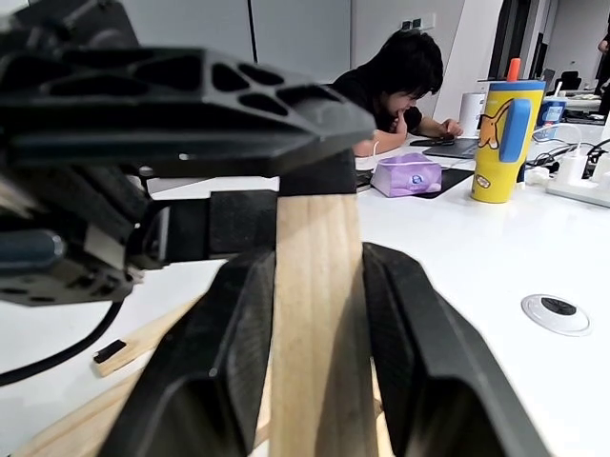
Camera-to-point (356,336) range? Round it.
3 inches.
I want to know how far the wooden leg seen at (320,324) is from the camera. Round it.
3 inches.
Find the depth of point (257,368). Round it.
3 inches.
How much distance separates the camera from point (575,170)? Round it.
22 inches.
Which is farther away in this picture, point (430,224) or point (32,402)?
Point (430,224).
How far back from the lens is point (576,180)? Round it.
22 inches.
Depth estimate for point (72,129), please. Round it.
3 inches.
